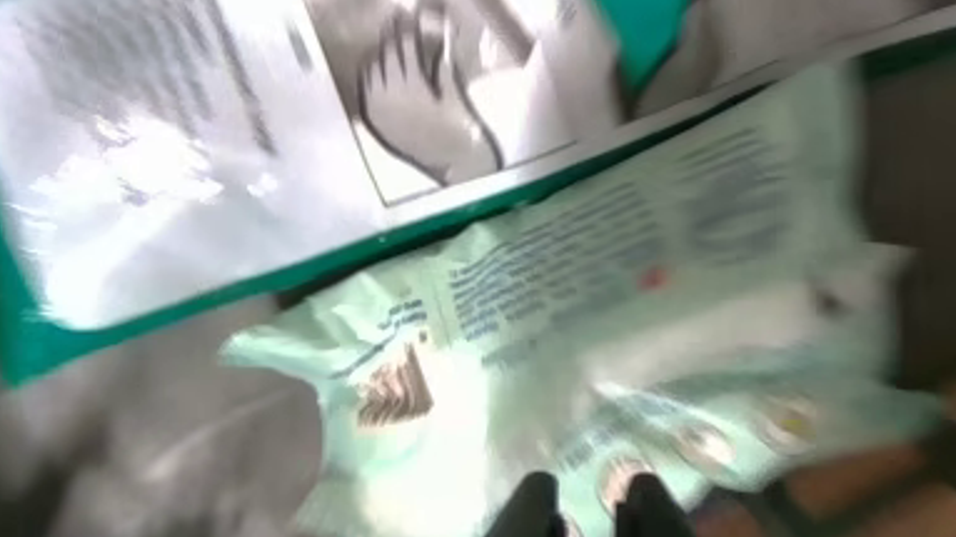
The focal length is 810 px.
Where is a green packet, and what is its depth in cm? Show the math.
Pixel: (640, 328)
Edges: (309, 502), (877, 245)
Apparent span = √((877 - 309)² + (502 - 245)²) = 623 px
True span ≈ 12.6 cm
Depth = focal length × true span / apparent span = 810 × 12.6 / 623 = 16.4 cm
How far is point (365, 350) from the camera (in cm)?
15.2
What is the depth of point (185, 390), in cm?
16.3
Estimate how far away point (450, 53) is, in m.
0.146
